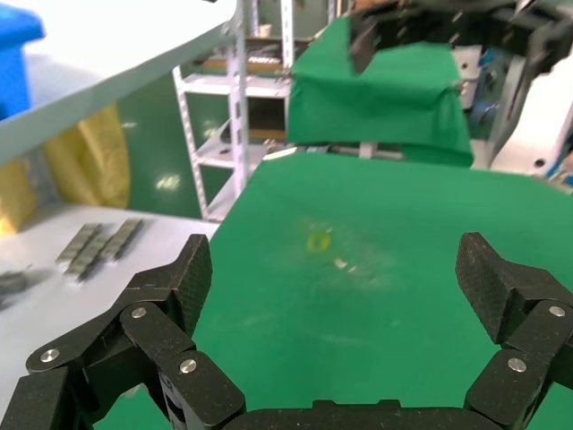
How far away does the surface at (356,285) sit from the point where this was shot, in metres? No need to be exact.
0.5

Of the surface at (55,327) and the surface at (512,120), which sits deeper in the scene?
surface at (512,120)

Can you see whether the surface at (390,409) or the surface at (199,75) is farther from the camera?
surface at (199,75)

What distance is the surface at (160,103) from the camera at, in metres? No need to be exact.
3.1

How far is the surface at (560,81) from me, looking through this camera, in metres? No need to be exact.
1.5

